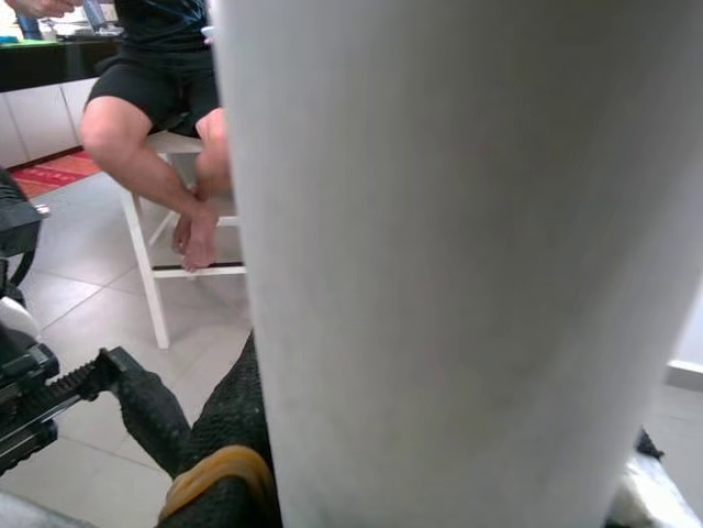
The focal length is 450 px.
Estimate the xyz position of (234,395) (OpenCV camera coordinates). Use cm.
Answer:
(-1.9, 2.2, 7.1)

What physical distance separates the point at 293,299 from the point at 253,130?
0.069 ft

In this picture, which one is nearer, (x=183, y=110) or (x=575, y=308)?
(x=575, y=308)

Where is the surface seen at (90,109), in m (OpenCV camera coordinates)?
(-0.560, -0.314, 0.936)

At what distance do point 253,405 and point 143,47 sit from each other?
1.108 meters

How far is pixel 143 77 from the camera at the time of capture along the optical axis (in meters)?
0.969

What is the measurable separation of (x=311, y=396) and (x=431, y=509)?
0.023 meters

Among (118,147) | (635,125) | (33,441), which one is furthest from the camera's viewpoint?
(118,147)

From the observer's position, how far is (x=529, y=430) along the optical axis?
54 mm

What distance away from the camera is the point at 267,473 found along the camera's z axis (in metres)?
0.069

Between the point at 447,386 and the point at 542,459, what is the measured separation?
17 mm

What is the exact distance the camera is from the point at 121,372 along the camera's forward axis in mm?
193

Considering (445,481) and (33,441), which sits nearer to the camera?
(445,481)

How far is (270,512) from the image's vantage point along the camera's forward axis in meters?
0.068

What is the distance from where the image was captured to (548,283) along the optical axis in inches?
1.82

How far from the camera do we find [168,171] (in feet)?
3.336

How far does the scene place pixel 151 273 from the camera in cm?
114.6

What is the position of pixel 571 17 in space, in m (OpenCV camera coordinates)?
(0.019, -0.021, 0.040)

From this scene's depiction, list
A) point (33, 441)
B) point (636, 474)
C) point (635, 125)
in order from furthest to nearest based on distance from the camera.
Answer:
1. point (33, 441)
2. point (636, 474)
3. point (635, 125)

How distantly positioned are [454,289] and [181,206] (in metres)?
1.101

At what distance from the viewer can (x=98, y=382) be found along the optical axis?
200mm

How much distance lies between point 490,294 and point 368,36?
2.8 cm

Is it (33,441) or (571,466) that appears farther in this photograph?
(33,441)
